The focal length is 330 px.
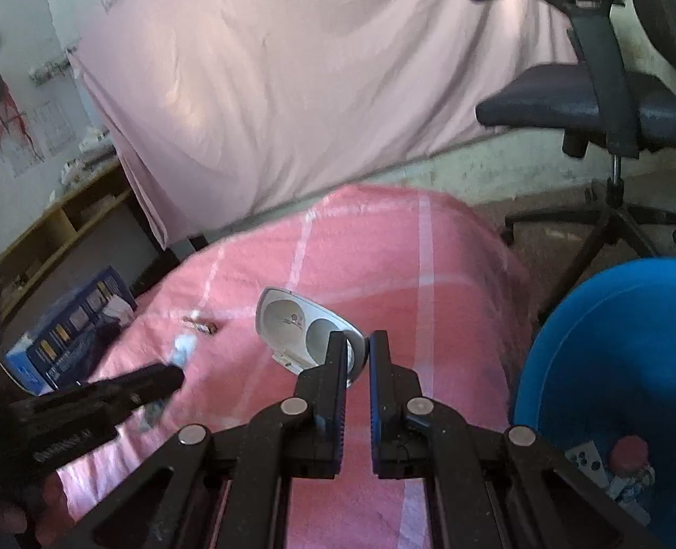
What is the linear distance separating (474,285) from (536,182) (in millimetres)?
1103

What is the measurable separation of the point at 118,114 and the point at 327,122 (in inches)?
36.82

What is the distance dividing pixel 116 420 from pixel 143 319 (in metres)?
0.197

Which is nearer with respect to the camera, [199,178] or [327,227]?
[327,227]

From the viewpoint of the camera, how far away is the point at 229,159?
3.799 ft

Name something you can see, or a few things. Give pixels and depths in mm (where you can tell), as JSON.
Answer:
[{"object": "black office chair", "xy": [602, 97], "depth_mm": 280}, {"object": "blue box", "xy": [68, 342]}, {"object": "red-capped bottle", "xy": [629, 455]}, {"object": "white oval plastic case", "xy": [298, 329], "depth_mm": 140}, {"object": "sachet", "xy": [184, 348], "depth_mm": 239}]

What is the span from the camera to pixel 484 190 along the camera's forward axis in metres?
1.094

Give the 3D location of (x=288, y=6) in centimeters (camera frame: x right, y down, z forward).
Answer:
(-17.3, -84.8, 77.8)

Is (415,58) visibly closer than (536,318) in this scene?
No

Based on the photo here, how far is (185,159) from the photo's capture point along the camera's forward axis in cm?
117.1

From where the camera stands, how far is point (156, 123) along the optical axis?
1.081 metres

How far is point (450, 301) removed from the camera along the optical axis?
0.177m

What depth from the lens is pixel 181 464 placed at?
5.8cm

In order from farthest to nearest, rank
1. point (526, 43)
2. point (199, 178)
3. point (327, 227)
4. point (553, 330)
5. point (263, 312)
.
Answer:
point (199, 178) > point (526, 43) > point (327, 227) > point (553, 330) > point (263, 312)

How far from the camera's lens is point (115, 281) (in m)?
0.379

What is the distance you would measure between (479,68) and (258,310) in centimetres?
101.3

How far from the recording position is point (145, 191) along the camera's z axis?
1158 mm

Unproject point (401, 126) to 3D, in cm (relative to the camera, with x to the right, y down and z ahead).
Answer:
(20.1, -47.8, 96.8)
